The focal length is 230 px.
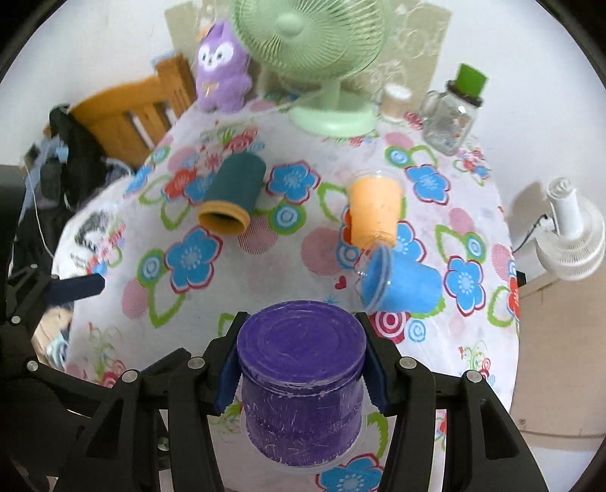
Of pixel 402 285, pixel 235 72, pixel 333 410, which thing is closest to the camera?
pixel 333 410

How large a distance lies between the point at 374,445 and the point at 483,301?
0.238 meters

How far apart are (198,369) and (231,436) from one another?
0.212m

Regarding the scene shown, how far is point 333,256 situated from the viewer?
0.930ft

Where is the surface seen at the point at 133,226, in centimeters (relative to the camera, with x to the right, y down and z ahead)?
(-27.9, -5.4, 31.2)

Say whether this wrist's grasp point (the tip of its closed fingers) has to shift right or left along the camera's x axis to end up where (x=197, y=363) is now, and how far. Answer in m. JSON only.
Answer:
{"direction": "left", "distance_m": 0.040}

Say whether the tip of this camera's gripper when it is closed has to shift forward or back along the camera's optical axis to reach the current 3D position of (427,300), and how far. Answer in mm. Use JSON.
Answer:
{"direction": "forward", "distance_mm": 76}

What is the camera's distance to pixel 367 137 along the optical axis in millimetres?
372

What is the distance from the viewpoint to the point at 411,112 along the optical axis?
0.418m

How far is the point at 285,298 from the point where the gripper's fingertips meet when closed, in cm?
13.8

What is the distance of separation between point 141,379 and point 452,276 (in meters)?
0.336

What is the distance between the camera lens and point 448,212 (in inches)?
12.10

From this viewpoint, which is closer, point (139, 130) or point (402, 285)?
point (402, 285)

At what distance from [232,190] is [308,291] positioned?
0.149 m

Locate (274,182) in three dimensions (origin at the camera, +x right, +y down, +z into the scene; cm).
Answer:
(-4.0, -11.4, 33.2)

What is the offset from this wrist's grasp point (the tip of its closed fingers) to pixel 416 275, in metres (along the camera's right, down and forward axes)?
(0.112, -0.021, 0.079)

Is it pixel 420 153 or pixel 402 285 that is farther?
pixel 420 153

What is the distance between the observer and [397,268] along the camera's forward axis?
0.661ft

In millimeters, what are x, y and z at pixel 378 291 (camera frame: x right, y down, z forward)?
(68, 28, 195)

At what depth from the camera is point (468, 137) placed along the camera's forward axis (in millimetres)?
396

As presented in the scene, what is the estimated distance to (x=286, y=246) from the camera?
29.1 cm

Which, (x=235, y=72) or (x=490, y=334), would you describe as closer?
(x=490, y=334)

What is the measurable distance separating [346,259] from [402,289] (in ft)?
0.311

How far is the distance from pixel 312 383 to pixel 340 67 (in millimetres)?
334

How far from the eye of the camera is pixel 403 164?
346 millimetres

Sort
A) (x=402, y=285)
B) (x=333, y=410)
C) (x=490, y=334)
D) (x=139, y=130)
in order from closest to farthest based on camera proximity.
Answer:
(x=333, y=410)
(x=402, y=285)
(x=490, y=334)
(x=139, y=130)

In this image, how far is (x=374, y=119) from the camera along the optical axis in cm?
38.0
